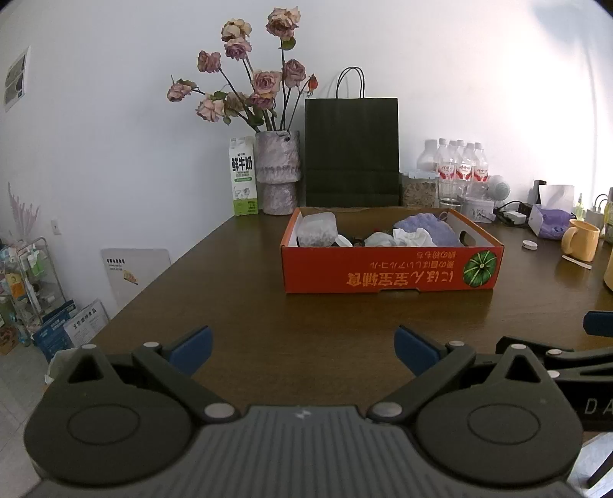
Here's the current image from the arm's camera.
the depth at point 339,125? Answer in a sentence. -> Measured from the camera, point 339,125 is 707 millimeters away.
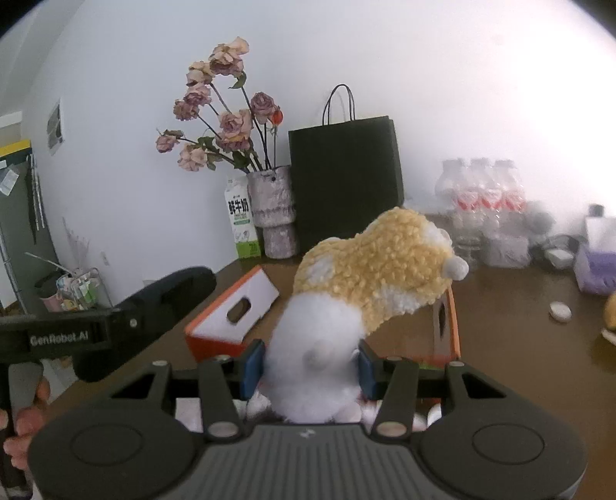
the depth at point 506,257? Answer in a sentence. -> Measured from the camera, point 506,257 is 505 millimeters away.
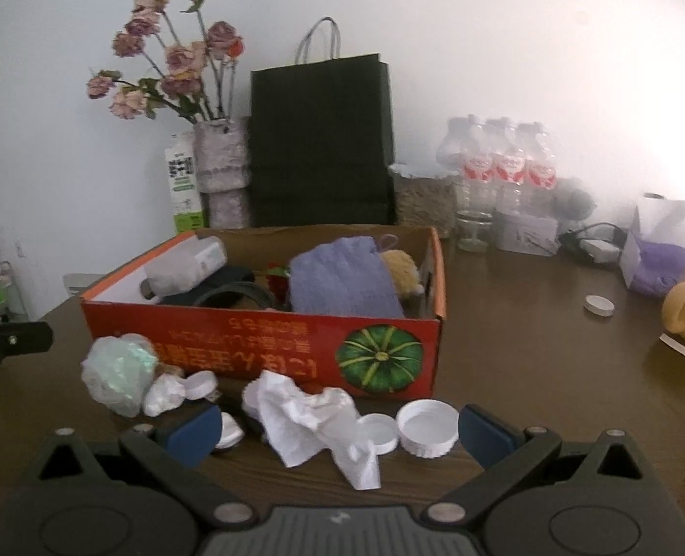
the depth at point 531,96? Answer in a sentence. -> Measured from the camera, point 531,96 is 568 millimeters away.
